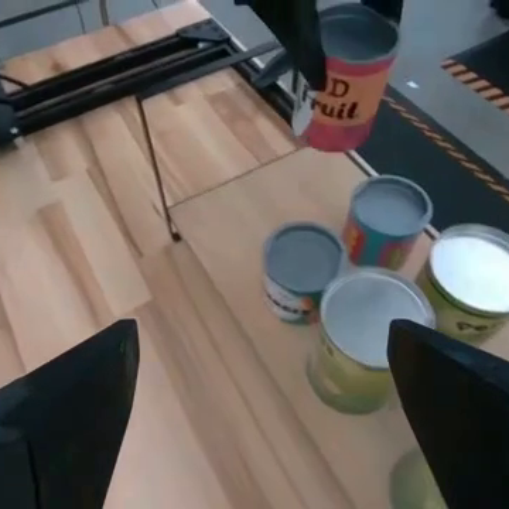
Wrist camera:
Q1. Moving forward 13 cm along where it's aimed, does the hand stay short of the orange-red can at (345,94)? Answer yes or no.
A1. yes

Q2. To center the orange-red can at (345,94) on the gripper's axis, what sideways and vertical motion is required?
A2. right: 6.9 cm / up: 5.1 cm

